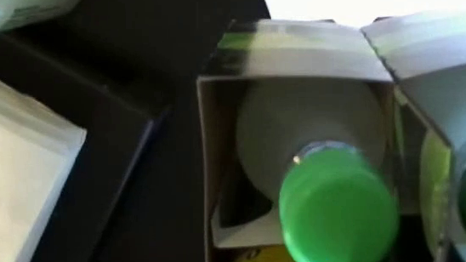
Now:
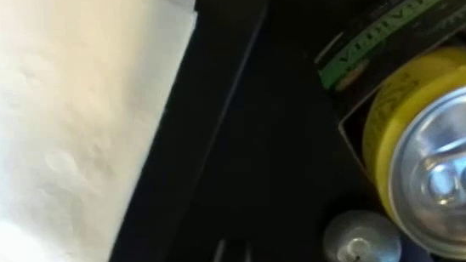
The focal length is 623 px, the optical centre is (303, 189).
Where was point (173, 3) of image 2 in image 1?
[48, 149]
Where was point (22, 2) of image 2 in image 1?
out of view
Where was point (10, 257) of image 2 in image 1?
out of view
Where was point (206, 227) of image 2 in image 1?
out of view
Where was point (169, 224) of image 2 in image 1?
out of view
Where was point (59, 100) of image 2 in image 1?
out of view
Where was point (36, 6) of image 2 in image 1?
out of view
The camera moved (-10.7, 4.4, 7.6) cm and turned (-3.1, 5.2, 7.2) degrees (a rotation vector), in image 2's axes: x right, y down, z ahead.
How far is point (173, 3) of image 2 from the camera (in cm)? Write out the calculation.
Match in image 1: (48, 149)
Lens distortion: small
Corrected for the turn = (48, 149) rotated by (3.1, -5.2, -7.2) degrees = (-27, 150)
Parallax in x = -27 - 173 = -200 px
Pixels from centre = -27 - 303 = -330 px
Depth = (focal length × move right - pixels from centre × move ahead) / parallax = (623 × (-10.7) - (-330) × 7.6) / (-200) = (-6666.1 - (-2508)) / (-200) = -4158.1 / (-200) = 20.8 cm
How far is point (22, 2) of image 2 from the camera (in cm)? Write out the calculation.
Match in image 1: out of view, so can't triangulate
Estimated depth ≈ 20.0 cm
